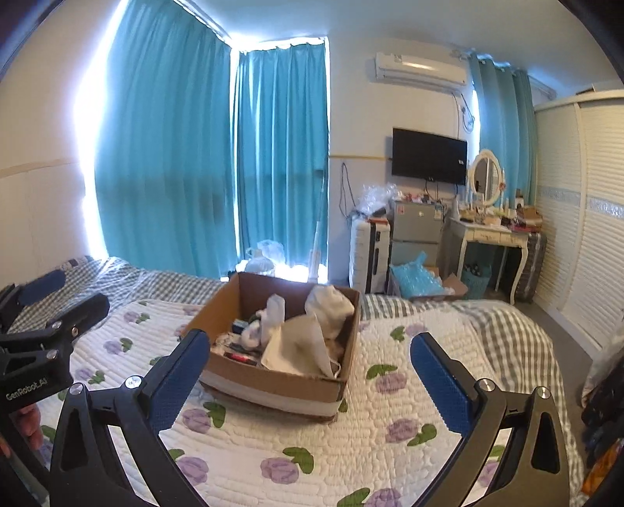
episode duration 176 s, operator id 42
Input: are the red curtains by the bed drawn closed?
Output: The curtains are drawn, but they're teal blue, not red.
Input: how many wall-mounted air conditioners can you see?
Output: There is one air conditioner on the wall.
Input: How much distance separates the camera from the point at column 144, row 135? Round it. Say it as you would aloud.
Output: one hundred two centimetres
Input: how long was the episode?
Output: 176 s
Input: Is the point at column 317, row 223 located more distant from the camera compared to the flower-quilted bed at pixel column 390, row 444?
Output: yep
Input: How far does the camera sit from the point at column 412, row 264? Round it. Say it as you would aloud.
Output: one hundred fifty-two centimetres
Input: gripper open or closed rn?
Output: Open
